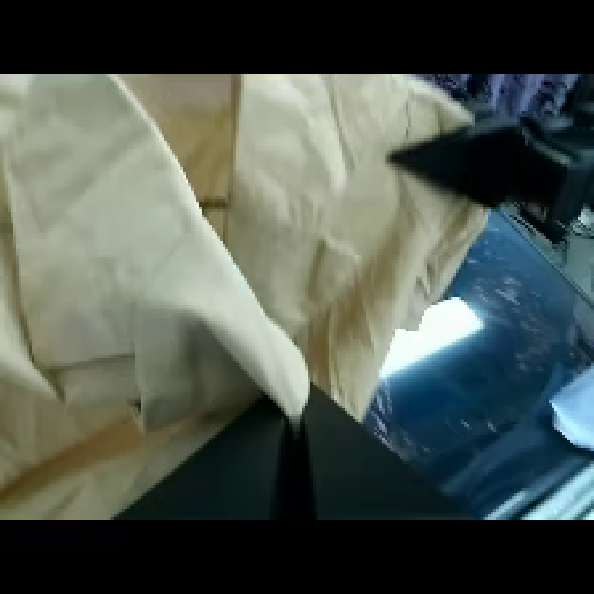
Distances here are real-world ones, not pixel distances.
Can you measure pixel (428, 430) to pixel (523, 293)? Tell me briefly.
Somewhere around 0.375 m.
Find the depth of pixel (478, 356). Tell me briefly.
Depth: 0.882 m.
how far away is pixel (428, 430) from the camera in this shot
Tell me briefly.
Roughly 0.764 m from the viewpoint.
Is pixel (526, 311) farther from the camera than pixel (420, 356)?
Yes
